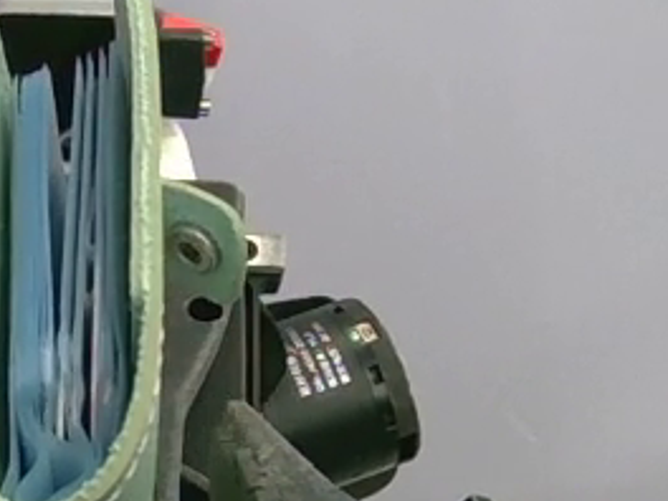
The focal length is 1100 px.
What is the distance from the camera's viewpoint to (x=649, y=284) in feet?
2.449

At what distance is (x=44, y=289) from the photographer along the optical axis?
0.353ft

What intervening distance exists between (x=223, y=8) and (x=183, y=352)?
50.5 centimetres

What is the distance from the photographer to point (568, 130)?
720 millimetres

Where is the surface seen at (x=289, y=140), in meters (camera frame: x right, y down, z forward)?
(-0.031, -0.070, 0.711)

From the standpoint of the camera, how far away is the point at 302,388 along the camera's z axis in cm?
33.5

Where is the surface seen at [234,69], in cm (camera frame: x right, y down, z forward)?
(-6.5, -11.4, 69.8)

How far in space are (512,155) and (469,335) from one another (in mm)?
120

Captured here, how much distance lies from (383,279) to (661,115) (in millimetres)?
194

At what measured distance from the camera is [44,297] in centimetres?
10.7

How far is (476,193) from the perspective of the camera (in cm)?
72.6

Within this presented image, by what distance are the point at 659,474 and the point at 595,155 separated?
0.221 metres

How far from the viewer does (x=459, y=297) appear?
29.23 inches

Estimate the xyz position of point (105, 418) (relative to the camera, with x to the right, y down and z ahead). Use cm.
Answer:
(-2.1, 1.6, 10.0)

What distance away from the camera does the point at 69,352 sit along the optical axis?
0.104 meters

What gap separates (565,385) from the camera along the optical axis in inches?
29.98
